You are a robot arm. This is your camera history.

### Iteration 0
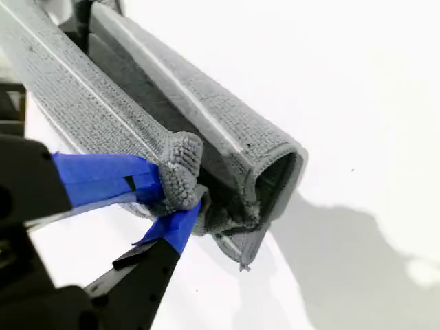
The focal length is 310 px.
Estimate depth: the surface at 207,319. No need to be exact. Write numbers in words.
Nine inches.

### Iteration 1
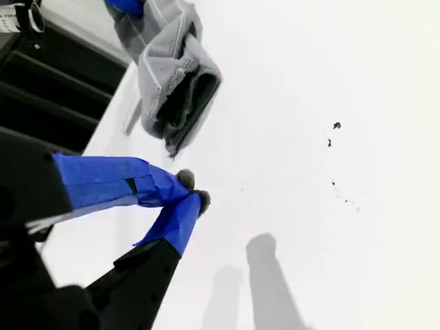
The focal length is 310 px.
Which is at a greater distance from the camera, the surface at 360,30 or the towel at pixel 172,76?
The towel at pixel 172,76.
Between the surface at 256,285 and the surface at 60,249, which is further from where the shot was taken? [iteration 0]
The surface at 60,249.
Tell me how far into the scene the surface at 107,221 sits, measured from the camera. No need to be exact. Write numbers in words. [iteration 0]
Thirteen inches.
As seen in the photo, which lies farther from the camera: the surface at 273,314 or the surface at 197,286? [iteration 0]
The surface at 197,286.
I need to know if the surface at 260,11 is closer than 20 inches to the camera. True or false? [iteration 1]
True.
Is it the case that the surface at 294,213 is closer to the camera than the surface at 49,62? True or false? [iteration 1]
True.
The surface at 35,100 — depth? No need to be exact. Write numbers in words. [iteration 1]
Fifty-eight inches.
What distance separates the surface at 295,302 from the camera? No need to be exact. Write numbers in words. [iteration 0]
Seven inches.
